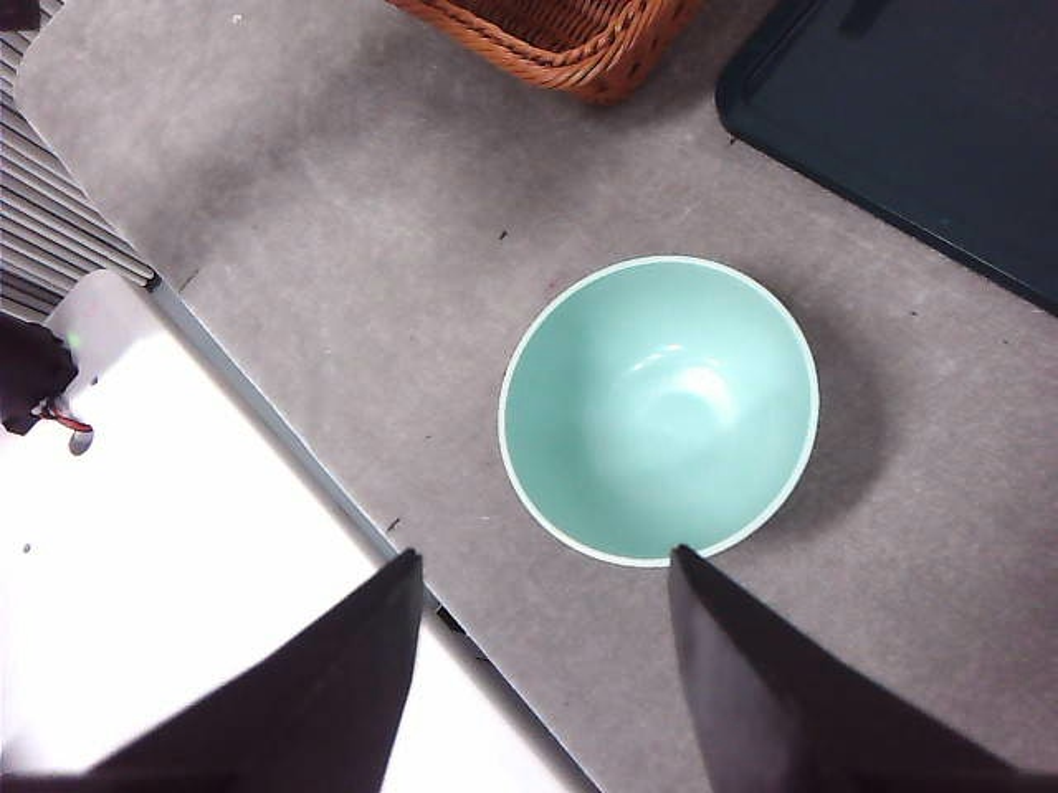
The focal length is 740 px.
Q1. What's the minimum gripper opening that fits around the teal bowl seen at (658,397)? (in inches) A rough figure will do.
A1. 5 in

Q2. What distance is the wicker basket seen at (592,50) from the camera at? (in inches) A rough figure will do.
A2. 13 in

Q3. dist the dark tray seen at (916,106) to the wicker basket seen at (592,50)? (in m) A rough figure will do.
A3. 0.14 m

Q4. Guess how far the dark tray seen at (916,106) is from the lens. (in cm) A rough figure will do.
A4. 33 cm

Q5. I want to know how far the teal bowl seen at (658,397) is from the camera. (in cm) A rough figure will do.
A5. 33 cm

